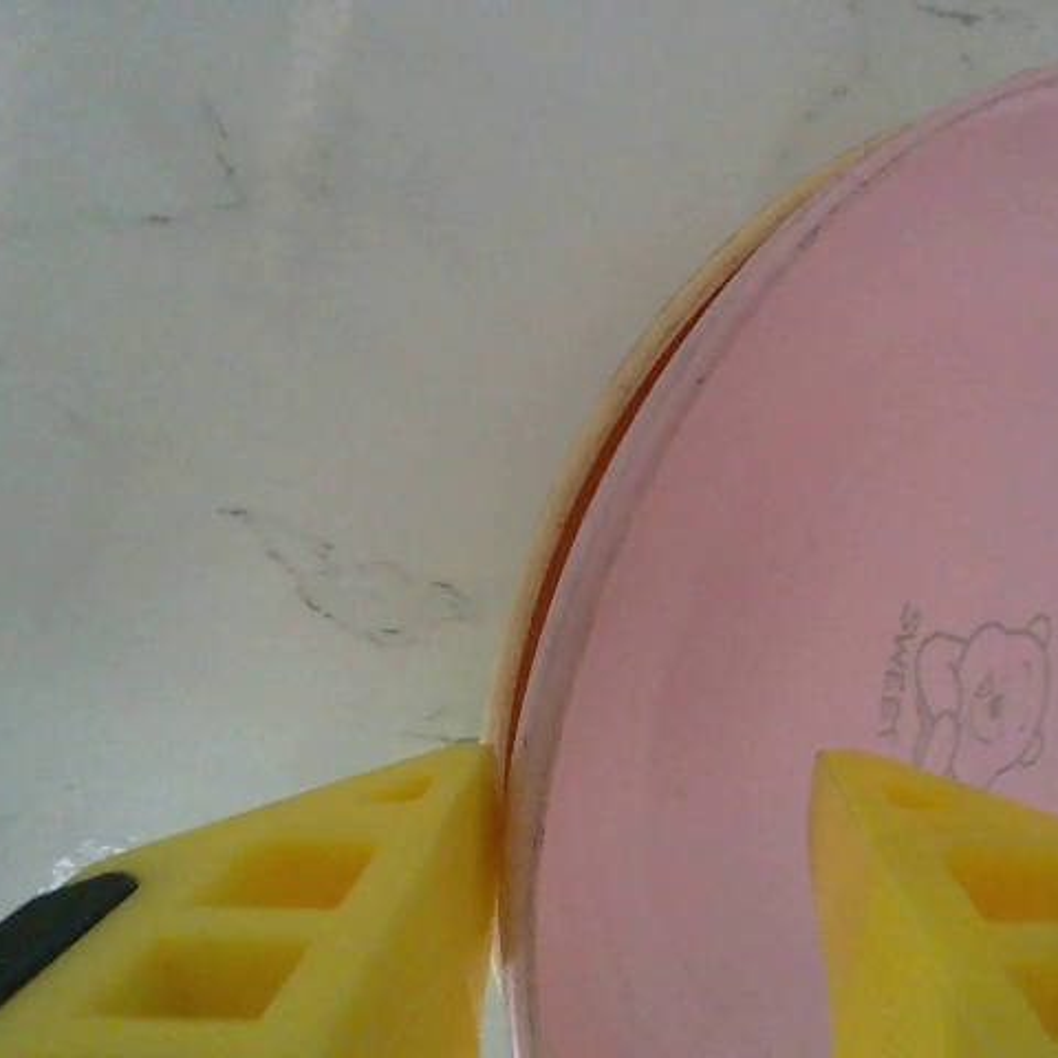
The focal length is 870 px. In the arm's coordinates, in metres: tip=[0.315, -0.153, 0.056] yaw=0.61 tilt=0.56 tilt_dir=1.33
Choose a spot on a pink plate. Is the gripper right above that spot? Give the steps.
Pink plate: pixel (977, 497)
Going straight down, the gripper lands at: (593, 728)
Gap right in the picture ~ 0.071 m
Gap up in the picture ~ 0.027 m
Picture right, in the arm's axes = (cos(yaw), sin(yaw)) = (cos(0.61), sin(0.61)) = (0.820, 0.573)
Picture up, in the arm's axes = (-sin(yaw), cos(yaw)) = (-0.573, 0.820)
Move = gap right * picture right + gap up * picture up = 0.071 * (0.820, 0.573) + 0.027 * (-0.573, 0.820) = (0.043, 0.063) m
Target = tip + move = (0.315, -0.153) + (0.043, 0.063) = (0.358, -0.090) m
Length of the move = sqrt(0.043**2 + 0.063**2) = 0.076 m
Lined up (within 0.02 m)? 0.076 >= 0.02, so no
